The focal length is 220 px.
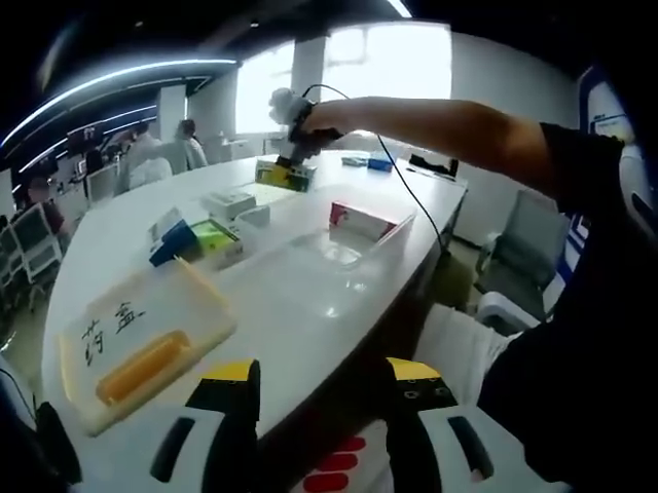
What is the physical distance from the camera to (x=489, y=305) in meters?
0.389

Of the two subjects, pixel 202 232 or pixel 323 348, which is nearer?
pixel 323 348

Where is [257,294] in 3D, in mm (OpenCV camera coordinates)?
(-80, 39, 241)

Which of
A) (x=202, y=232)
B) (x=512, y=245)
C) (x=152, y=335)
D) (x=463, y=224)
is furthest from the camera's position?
(x=463, y=224)

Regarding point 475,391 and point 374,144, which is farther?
point 374,144

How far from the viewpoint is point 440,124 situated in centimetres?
21.6

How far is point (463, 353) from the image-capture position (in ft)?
1.015

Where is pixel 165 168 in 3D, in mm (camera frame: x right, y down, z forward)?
(-945, -537, 923)

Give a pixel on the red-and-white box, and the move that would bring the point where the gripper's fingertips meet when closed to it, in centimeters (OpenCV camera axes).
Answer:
[354,218], offset (5.2, -12.7, 25.8)

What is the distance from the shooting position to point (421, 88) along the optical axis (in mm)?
1487

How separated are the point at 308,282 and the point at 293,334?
0.259 feet

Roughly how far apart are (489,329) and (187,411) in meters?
0.516

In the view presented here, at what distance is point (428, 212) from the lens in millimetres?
549

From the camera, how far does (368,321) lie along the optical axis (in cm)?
21.9

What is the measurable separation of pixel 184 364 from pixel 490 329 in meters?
0.528

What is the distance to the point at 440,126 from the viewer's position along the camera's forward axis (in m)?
0.218

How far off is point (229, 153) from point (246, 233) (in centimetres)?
308.3

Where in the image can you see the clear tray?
(396, 234)

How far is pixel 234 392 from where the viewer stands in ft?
0.239
